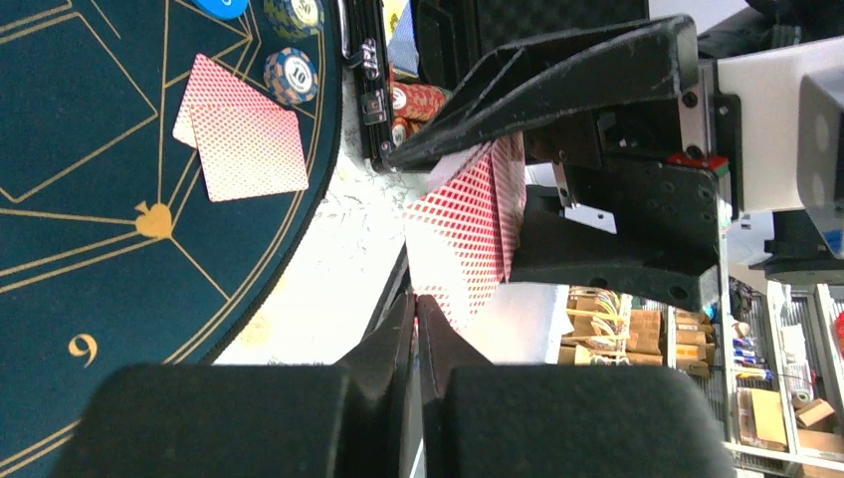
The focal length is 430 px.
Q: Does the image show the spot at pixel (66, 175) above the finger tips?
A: yes
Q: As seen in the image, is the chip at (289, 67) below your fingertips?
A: no
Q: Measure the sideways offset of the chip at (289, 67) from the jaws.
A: 0.101 meters left
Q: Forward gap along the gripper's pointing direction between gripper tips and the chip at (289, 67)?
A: 0.231 meters
